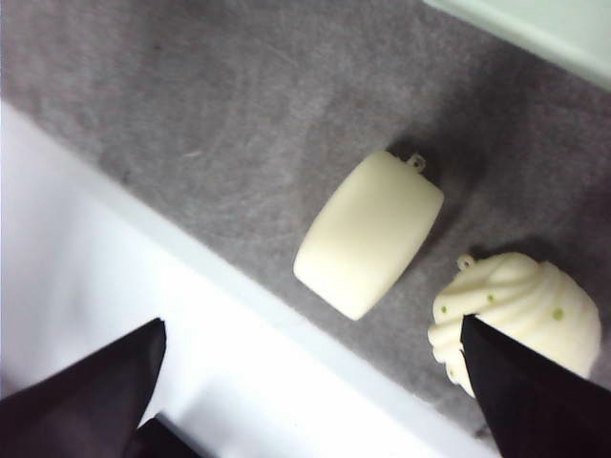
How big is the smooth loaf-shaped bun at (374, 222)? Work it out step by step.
Actual size ≈ 6.7 cm
Opposite edges: (321, 296), (421, 159)
Size in pixels = √((421 - 321)² + (296 - 159)²) = 170 px
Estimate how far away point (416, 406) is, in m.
0.202
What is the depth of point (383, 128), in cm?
17.4
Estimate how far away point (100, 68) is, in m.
0.227
